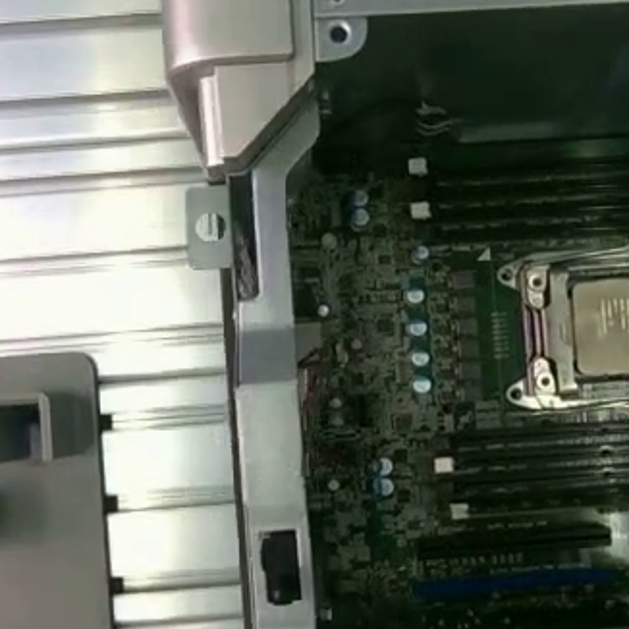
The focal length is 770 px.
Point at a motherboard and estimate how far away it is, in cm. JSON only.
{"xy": [606, 400], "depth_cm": 35.5}
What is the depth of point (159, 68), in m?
0.377
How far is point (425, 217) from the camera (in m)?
0.343
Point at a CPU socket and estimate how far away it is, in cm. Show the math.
Pixel: (610, 315)
Endpoints: (603, 252), (614, 404)
Apparent size = sqrt((614 - 603)^2 + (404 - 252)^2) = 152 px
Real size: about 7.1 cm
Distance from the camera = focal length * real size / apparent size = 770 * 7.1 / 152 = 36.0 cm
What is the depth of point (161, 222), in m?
0.375
